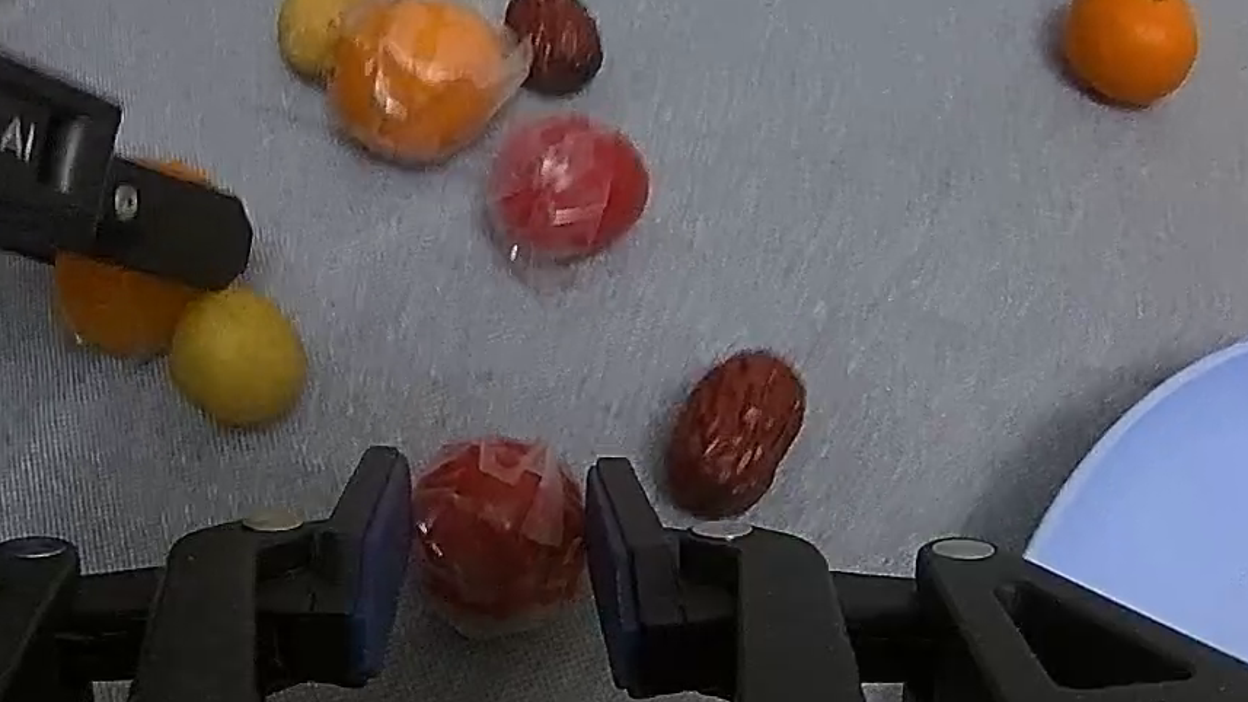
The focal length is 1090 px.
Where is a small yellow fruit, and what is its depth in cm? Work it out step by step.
Position in the image: (238, 363)
Opposite edges: (188, 309), (289, 410)
Size in pixels = sqrt((289 - 188)^2 + (410 - 309)^2) = 143 px
Real size: about 2.8 cm
Depth = focal length * real size / size in pixels = 1090 * 2.8 / 143 = 21.3 cm
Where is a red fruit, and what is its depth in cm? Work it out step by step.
Position in the image: (570, 178)
Opposite edges: (488, 187), (648, 187)
Size in pixels = 648 - 488 = 160 px
Real size: about 3.4 cm
Depth = focal length * real size / size in pixels = 1090 * 3.4 / 160 = 23.2 cm
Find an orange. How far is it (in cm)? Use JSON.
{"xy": [1129, 40], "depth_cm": 25.1}
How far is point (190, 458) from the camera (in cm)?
20.9
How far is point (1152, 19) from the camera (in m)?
0.248
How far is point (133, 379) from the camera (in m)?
0.221
